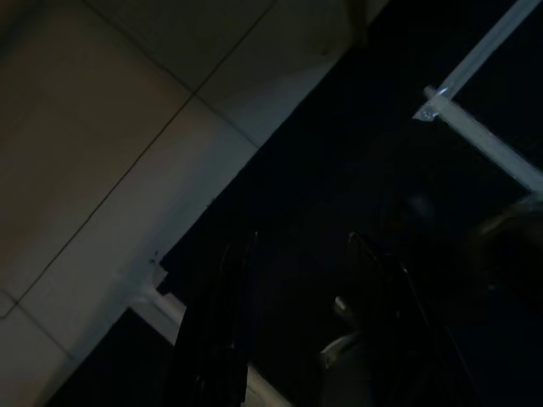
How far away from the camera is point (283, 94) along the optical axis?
2.259ft

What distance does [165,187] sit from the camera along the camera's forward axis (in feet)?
2.265

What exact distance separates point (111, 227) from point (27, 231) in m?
0.197

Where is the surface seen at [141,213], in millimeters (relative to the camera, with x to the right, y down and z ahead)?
(-262, 22, 689)

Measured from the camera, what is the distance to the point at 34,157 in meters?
0.783

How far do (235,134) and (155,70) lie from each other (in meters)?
0.242

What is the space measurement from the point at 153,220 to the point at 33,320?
0.312m

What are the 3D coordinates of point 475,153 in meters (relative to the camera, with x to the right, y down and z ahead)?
(0.375, -0.091, 0.642)

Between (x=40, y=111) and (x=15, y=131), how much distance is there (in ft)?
0.241

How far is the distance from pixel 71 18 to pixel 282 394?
0.937m

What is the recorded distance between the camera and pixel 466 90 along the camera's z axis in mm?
657

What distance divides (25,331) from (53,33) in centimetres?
66.7

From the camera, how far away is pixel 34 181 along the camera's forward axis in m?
0.764

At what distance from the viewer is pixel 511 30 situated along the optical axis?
0.670 m

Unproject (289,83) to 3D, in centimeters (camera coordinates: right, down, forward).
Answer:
(3.2, -23.6, 69.1)

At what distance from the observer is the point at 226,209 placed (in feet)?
2.185

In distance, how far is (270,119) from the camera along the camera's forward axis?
2.247 feet

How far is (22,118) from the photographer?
80.6 cm
